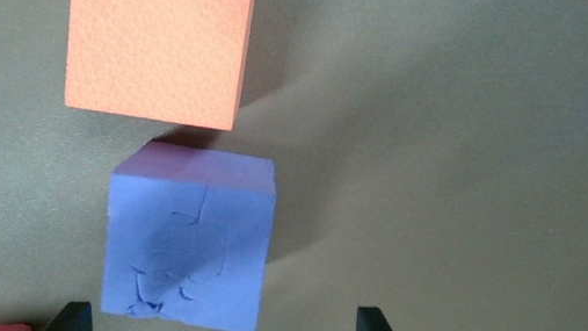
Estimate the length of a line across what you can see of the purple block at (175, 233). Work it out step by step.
Real span ~ 6.0 cm
Edge pixels: (108, 224), (267, 247)
Span in the image = sqrt((267 - 108)**2 + (247 - 224)**2) = 161 px
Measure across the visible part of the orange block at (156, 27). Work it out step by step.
Real span ~ 6.0 cm
Edge pixels: (70, 15), (247, 40)
Span in the image = sqrt((247 - 70)**2 + (40 - 15)**2) = 179 px
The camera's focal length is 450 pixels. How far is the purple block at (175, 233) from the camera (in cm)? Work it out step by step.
Depth = focal length * real span / span in the image = 450 * 6.0 / 161 = 16.8 cm
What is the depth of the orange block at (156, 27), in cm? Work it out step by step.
Depth = focal length * real span / span in the image = 450 * 6.0 / 179 = 15.1 cm
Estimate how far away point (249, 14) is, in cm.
15.6
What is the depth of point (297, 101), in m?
0.22
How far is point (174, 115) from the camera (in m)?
0.16
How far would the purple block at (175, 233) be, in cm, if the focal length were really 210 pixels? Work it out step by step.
Depth = focal length * real span / span in the image = 210 * 6.0 / 161 = 7.8 cm
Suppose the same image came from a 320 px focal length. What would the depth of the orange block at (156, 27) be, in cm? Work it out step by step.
Depth = focal length * real span / span in the image = 320 * 6.0 / 179 = 10.7 cm
